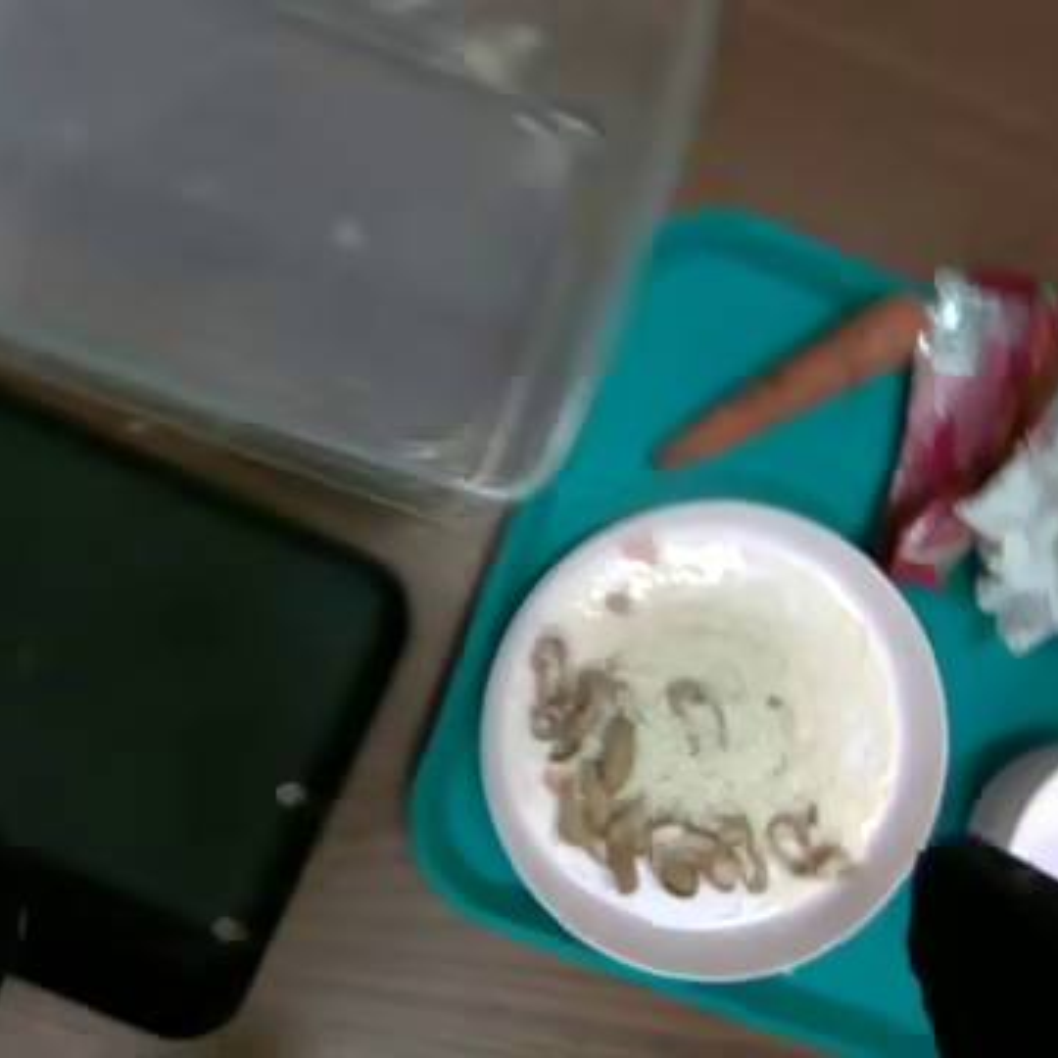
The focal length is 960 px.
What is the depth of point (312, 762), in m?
0.377
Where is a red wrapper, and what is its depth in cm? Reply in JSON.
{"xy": [1009, 351], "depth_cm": 38.3}
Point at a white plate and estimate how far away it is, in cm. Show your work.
Location: (709, 938)
Opposite edges: (714, 504), (714, 980)
Apparent size = 980 - 504 = 476 px
True size ~ 18.7 cm
Depth = focal length * true size / apparent size = 960 * 18.7 / 476 = 37.7 cm
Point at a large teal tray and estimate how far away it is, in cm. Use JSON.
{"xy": [747, 289], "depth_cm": 40.1}
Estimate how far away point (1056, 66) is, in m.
0.422
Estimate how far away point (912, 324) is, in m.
0.382
